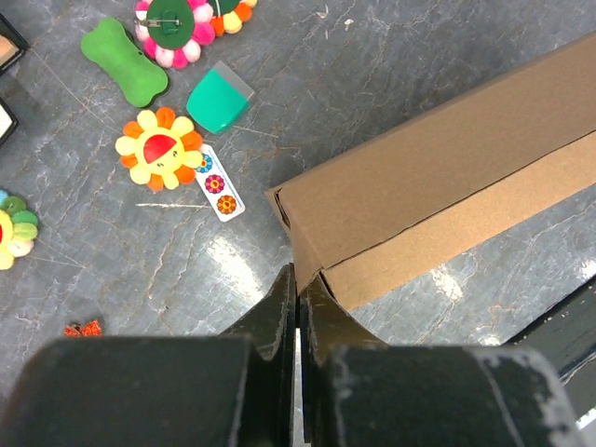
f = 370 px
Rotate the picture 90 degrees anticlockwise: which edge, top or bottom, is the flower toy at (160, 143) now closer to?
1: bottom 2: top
1
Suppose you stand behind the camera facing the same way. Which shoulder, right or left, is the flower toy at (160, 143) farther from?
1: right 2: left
1
